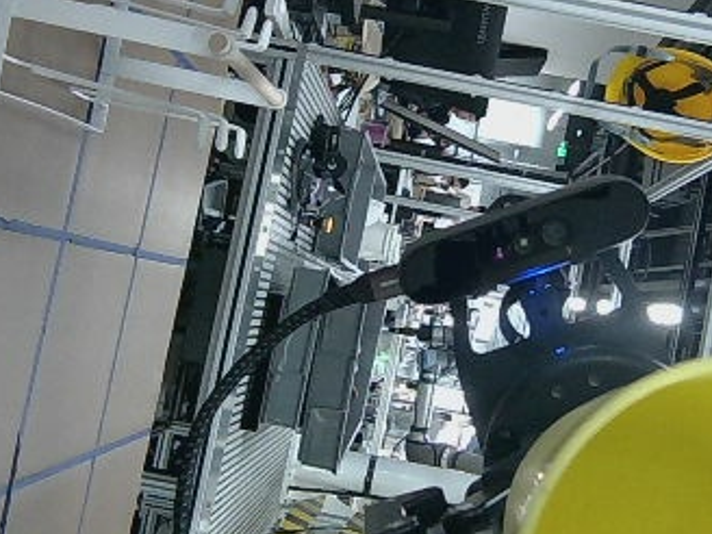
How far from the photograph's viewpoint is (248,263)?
6.363 ft

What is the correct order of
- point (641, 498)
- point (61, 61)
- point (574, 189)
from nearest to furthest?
point (641, 498)
point (574, 189)
point (61, 61)

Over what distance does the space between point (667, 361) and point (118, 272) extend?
91.0 cm

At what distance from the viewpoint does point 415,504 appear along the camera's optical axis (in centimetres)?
27.3

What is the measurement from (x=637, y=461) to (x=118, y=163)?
3.038 ft

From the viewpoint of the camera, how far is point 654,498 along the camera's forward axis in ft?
0.712

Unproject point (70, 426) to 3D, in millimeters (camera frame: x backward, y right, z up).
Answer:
(-1097, -302, -170)

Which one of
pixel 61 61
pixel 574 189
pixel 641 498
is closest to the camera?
pixel 641 498

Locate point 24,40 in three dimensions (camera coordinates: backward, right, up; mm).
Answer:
(-808, -258, 178)

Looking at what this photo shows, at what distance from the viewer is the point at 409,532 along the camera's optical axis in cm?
24.5

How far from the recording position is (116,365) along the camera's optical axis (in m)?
1.220

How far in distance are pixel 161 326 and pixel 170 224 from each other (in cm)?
15.2

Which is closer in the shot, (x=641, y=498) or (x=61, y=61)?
(x=641, y=498)

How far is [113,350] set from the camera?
3.933 feet

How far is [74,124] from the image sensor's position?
944mm

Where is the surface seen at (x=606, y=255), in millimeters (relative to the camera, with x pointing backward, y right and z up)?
(-349, 88, 4)

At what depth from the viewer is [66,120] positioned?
2.998ft

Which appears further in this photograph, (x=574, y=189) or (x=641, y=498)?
(x=574, y=189)

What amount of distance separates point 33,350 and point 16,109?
0.247 metres

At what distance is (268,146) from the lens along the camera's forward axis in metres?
1.966

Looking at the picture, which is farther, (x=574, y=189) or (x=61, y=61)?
(x=61, y=61)

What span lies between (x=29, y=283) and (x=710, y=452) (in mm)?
794

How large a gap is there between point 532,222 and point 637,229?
0.035 metres
